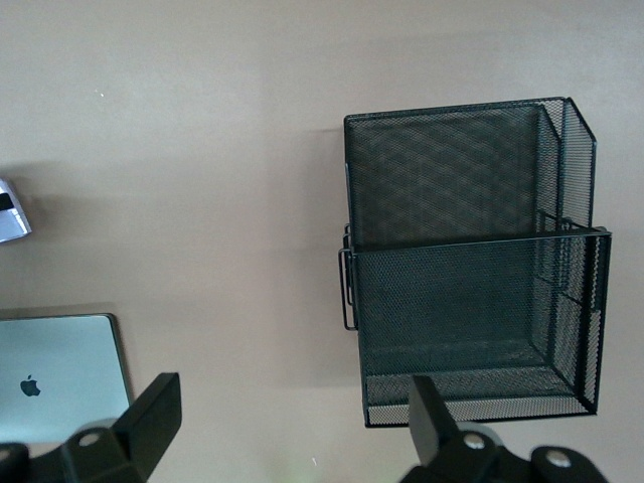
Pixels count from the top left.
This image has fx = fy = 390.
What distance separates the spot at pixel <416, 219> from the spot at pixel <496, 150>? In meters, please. approx. 0.133 meters
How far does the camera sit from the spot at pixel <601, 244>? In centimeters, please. approx. 37.3 centimeters
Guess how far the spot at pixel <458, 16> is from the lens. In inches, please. approx. 18.3 inches
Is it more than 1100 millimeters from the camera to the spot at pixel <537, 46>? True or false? false
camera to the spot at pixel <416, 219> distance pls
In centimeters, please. approx. 52.1 centimeters
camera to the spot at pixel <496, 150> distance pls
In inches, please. approx. 19.5 inches
